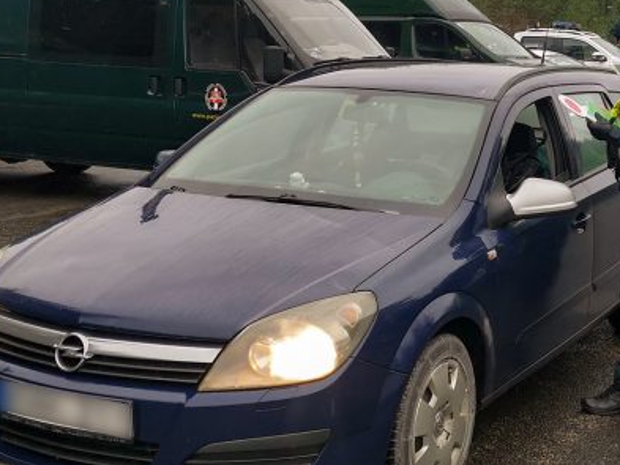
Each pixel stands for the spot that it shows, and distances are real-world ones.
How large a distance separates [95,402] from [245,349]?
1.51 feet

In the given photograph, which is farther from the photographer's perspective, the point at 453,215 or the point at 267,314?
the point at 453,215

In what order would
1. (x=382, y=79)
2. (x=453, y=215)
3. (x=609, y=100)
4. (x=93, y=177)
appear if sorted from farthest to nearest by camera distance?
(x=93, y=177), (x=609, y=100), (x=382, y=79), (x=453, y=215)

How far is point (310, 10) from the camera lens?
32.3 feet

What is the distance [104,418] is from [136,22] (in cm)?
704

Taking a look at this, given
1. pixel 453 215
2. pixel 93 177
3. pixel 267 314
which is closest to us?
pixel 267 314

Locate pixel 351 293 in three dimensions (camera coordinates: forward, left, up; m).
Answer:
(3.31, -0.13, -0.19)

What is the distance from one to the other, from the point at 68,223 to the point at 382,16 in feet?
33.0

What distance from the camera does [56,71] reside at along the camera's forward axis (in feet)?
33.0

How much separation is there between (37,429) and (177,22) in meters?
6.66

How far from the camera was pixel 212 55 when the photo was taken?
31.1ft

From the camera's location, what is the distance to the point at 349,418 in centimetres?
322

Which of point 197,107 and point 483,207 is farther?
point 197,107

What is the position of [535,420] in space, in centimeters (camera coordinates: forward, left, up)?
(462, -102, -85)

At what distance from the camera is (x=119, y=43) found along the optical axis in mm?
9786

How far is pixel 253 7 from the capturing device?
9.34m

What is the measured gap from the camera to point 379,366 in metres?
3.29

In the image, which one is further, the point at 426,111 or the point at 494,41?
the point at 494,41

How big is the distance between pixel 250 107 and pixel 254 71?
14.6 feet

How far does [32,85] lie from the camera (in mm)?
10176

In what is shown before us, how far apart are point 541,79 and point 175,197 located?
6.04 feet

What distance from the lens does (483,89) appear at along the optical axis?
4516 mm

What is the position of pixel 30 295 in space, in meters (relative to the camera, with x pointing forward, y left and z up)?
(3.46, 0.87, -0.20)
